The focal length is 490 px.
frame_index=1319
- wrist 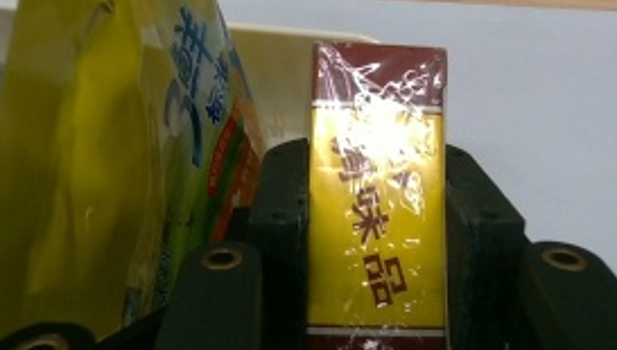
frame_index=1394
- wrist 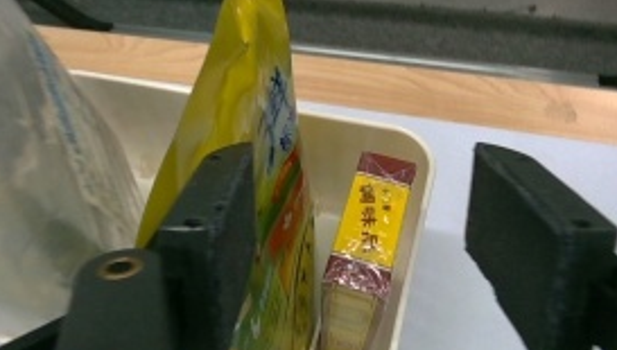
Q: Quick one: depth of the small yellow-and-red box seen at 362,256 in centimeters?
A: Depth: 17.5 centimetres.
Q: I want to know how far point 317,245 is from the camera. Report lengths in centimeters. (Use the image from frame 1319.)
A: Close to 8.8 centimetres.
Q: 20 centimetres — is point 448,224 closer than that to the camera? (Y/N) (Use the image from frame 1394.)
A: N
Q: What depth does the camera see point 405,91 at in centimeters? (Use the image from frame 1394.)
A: I'd say 40.9 centimetres.
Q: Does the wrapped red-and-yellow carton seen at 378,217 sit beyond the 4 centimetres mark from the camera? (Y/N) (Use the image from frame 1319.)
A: Y
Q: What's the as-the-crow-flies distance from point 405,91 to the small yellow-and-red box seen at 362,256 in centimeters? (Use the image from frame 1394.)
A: Roughly 26.2 centimetres in a straight line.
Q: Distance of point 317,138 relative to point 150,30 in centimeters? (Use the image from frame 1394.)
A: They're about 126.0 centimetres apart.
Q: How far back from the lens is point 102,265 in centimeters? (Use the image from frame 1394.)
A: I'd estimate 6.8 centimetres.
